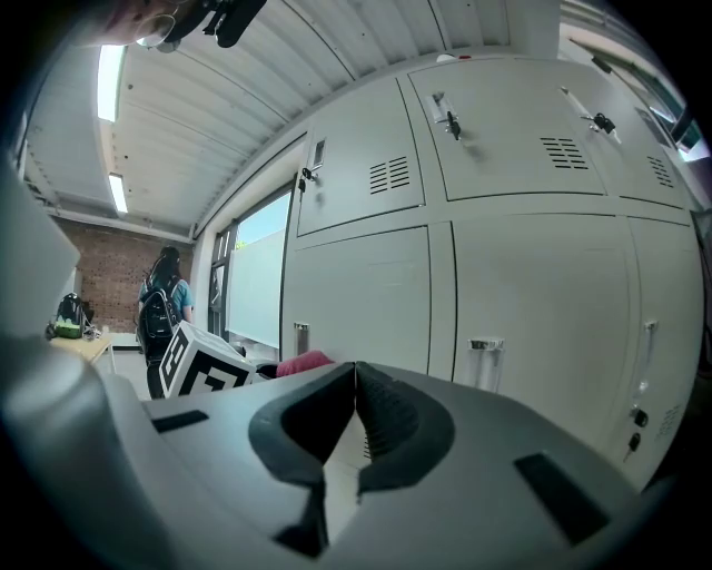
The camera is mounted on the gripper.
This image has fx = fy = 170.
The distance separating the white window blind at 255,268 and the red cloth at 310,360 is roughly 2040 millimetres.
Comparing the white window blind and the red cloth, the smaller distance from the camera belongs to the red cloth.
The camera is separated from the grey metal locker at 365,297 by 248 millimetres.
